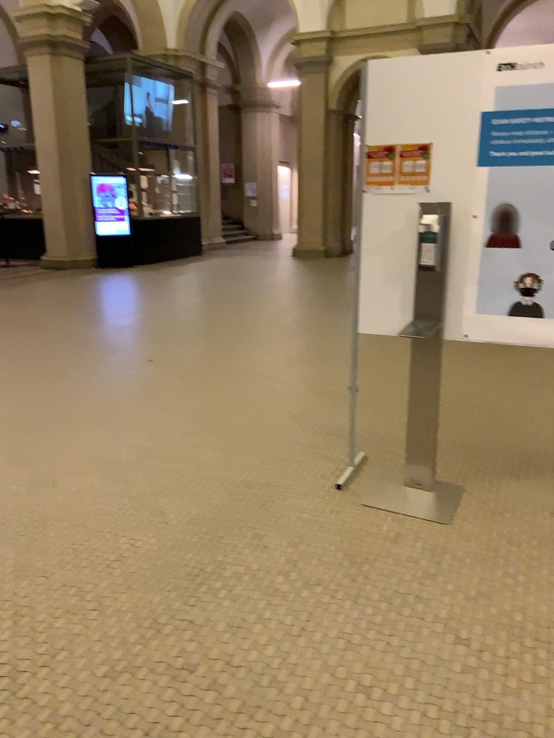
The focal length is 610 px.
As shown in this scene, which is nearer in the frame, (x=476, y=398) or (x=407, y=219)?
(x=407, y=219)

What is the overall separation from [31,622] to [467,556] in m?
1.61

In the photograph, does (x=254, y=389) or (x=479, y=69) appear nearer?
(x=479, y=69)

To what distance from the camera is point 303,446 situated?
348cm

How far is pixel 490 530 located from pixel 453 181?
1495 mm

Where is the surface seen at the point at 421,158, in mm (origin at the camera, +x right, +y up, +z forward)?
(633, 881, 2666)

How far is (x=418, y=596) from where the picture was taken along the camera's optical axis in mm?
2164

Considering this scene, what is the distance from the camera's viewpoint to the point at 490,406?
4105 mm

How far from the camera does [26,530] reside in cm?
262

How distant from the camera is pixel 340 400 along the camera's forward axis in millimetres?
4203

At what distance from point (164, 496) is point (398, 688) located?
1482 mm

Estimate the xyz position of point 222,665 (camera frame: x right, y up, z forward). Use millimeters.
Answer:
(-162, -925, 1855)

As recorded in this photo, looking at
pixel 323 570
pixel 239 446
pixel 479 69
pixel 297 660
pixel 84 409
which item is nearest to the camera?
pixel 297 660

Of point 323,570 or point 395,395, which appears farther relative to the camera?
point 395,395

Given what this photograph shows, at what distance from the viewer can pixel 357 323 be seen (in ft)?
9.60

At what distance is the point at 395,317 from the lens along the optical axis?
286 cm

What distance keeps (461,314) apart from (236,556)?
4.70ft

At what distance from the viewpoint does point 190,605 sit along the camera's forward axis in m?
2.13

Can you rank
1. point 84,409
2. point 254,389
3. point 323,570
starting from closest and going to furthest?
point 323,570, point 84,409, point 254,389

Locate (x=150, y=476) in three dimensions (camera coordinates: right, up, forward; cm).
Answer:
(-64, -59, 312)

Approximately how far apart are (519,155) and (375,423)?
1.82 meters

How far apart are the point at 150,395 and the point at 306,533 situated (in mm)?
2081

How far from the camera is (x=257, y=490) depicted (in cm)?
298
